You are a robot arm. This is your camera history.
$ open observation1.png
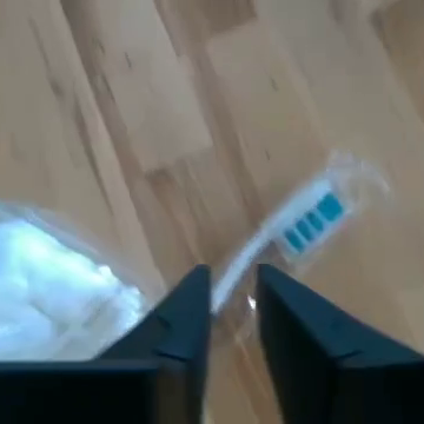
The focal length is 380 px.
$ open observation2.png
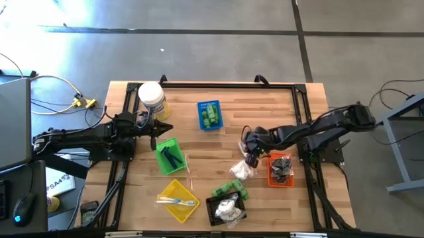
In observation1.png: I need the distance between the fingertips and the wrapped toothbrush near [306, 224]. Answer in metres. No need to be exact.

Approximately 0.06 meters.

